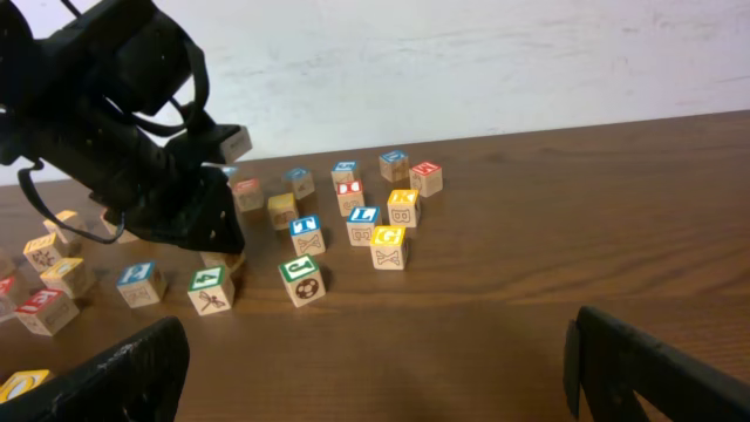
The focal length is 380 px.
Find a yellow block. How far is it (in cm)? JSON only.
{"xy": [389, 235], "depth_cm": 35.5}
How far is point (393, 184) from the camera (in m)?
0.50
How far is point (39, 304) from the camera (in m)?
0.34
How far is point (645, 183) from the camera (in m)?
0.42
